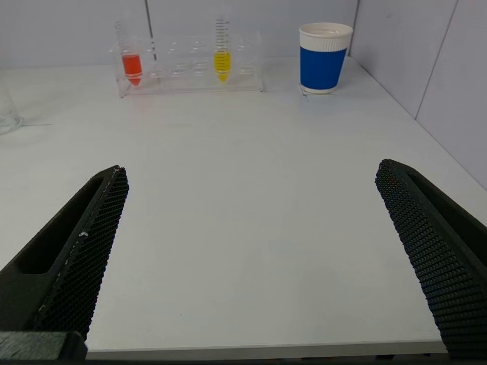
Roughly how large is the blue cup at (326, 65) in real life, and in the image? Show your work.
True size ≈ 10.7 cm
Edges: (326, 23), (326, 93)
Size in the image = 93 - 23 = 70 px
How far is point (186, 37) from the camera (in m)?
0.651
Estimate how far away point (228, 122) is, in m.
0.455
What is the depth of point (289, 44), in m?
0.663
